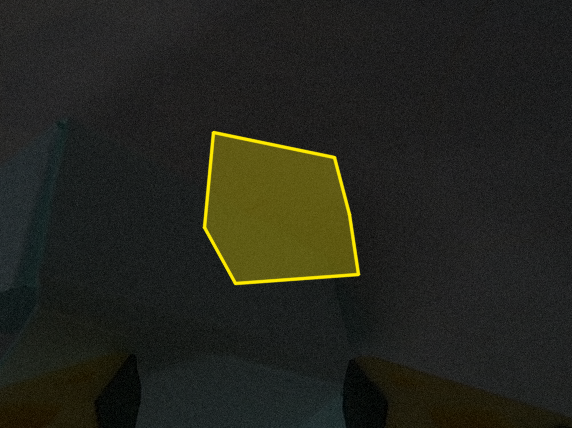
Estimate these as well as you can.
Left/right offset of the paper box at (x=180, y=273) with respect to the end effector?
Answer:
0.014m left
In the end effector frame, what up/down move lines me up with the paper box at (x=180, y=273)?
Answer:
0.014m up
